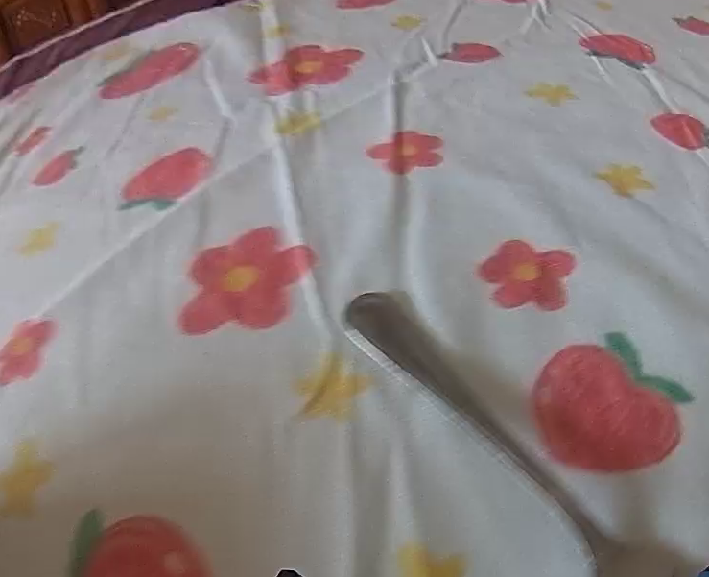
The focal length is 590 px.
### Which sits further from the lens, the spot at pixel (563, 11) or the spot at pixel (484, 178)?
spot at pixel (563, 11)

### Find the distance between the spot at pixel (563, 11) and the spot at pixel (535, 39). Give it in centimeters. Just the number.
6.5

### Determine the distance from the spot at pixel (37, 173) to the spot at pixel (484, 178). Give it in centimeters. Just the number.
28.2

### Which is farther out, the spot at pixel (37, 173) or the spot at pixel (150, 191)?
spot at pixel (37, 173)

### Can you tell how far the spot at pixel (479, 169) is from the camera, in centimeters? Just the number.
25.9

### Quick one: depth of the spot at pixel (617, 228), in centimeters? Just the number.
22.3

